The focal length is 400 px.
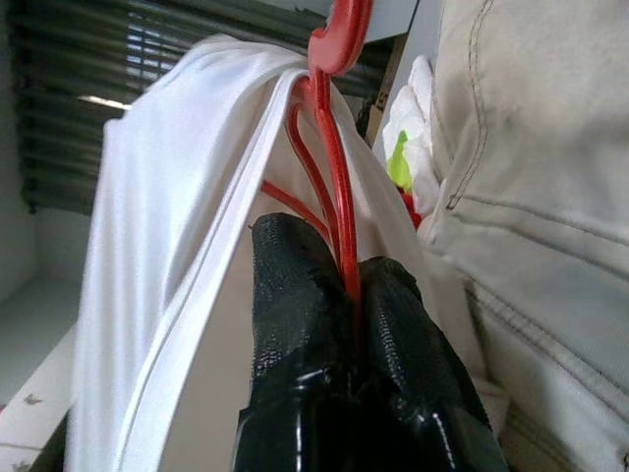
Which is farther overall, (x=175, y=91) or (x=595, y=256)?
(x=175, y=91)

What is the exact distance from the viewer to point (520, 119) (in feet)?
0.55

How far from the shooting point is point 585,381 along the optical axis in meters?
0.13

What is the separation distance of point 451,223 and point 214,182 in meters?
0.15

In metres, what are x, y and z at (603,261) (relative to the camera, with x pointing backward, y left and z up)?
(-0.127, -0.093, -0.010)

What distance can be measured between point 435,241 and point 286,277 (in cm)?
18.4

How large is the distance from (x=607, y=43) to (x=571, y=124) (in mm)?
26

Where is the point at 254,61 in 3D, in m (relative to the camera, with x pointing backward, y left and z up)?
(-0.136, 0.020, 0.058)

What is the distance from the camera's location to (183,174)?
0.441 feet

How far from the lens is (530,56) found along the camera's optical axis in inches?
6.38

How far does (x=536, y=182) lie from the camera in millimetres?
162

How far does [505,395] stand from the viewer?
6.35 inches

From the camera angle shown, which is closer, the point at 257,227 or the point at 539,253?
the point at 257,227

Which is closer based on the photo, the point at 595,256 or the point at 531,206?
the point at 595,256

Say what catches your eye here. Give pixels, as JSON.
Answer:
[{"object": "red hanger rod", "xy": [340, 179]}]

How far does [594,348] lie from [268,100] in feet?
0.43

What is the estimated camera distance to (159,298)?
0.13m

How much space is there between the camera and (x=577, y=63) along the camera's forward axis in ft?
0.46
